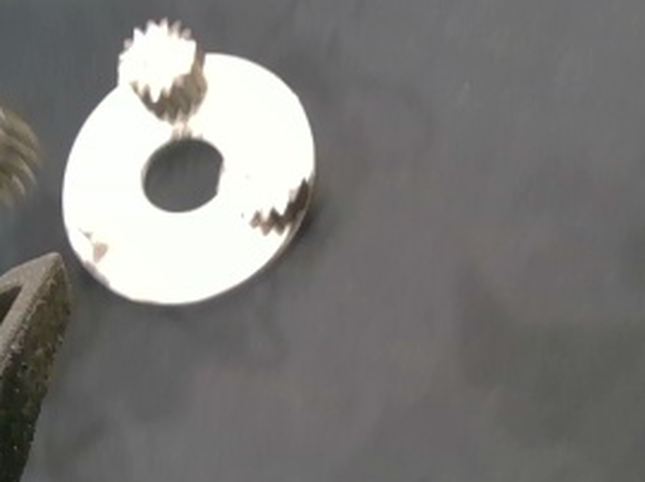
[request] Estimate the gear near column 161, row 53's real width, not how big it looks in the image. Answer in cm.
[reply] About 5 centimetres across.
